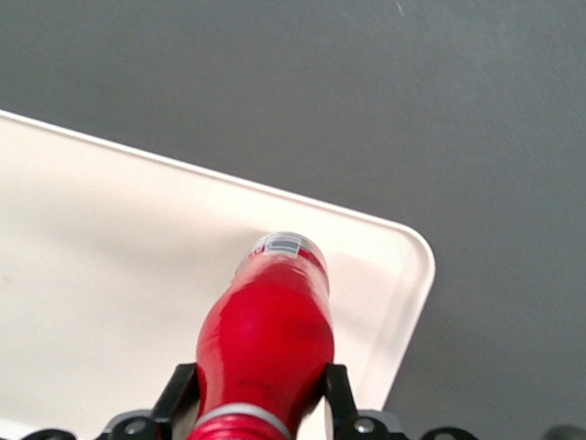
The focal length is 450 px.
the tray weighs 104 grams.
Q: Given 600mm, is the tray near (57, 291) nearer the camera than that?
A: Yes
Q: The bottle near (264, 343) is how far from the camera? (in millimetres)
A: 130mm
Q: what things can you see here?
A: a red bottle held by black gripper fingers, a white tray and a grey surface.
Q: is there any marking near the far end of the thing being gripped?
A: yes, there's a small pale label with dark lines on it, a bit like a barcode.
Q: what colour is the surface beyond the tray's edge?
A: dark grey
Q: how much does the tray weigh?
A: 104 grams
